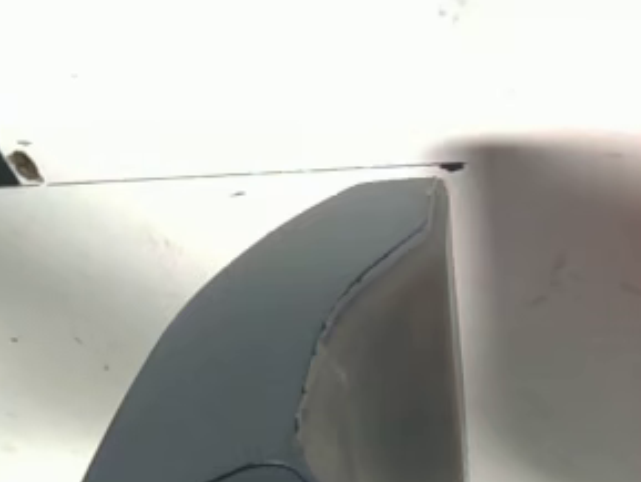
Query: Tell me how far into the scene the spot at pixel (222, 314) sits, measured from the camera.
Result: Looks like 98 mm.
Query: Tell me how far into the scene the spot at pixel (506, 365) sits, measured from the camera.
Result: Looks like 180 mm.
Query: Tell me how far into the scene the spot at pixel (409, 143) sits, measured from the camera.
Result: Looks like 159 mm.
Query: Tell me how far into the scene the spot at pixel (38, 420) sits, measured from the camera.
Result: Looks like 297 mm.
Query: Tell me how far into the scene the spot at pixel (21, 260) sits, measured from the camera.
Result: Looks like 244 mm.
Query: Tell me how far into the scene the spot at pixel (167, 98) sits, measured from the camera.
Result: Looks like 182 mm.
